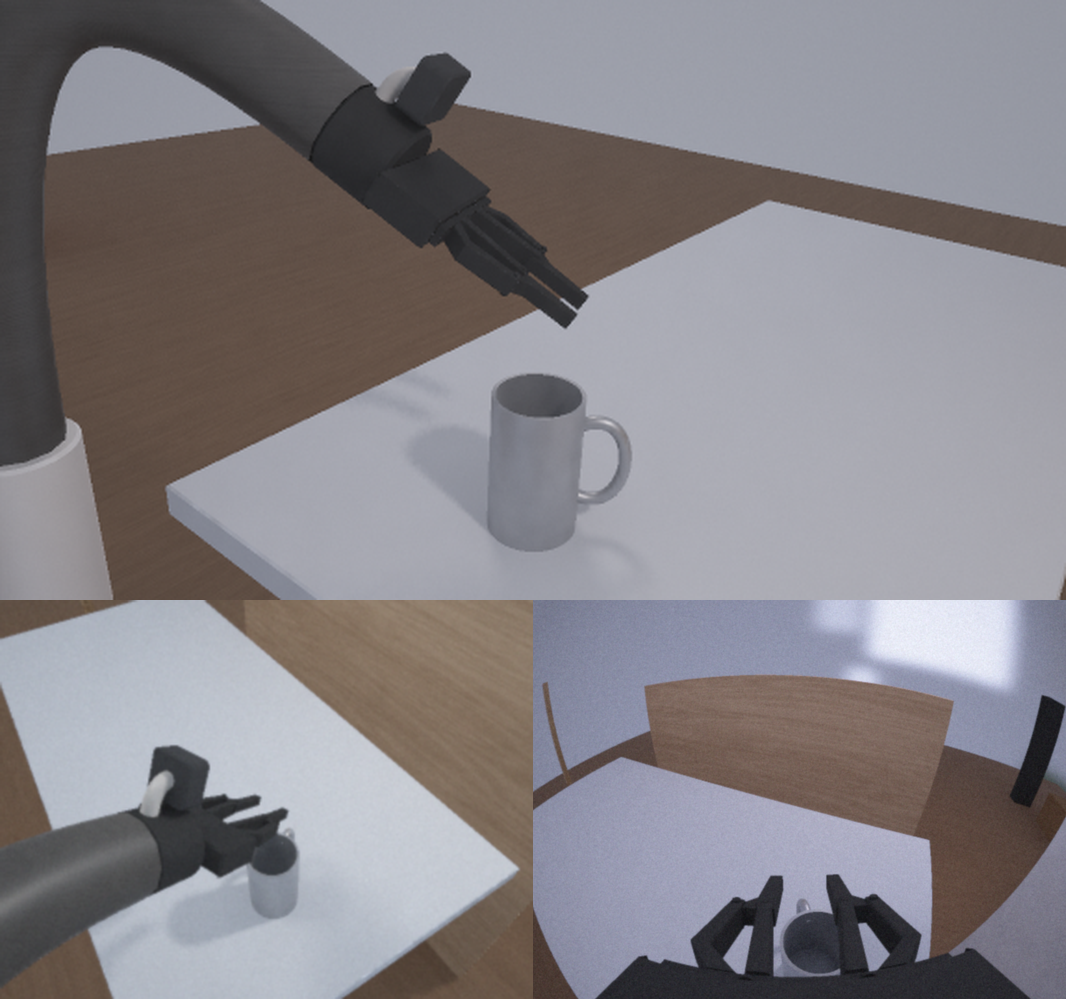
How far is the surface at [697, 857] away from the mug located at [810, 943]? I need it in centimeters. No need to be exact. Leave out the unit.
25
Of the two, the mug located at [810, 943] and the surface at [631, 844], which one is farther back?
surface at [631, 844]
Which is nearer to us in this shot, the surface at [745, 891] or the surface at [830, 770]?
surface at [745, 891]
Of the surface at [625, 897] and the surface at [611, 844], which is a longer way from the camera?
surface at [611, 844]
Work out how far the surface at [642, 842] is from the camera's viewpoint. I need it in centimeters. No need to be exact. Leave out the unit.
40
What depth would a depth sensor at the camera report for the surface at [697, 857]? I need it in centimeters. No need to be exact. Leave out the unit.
38
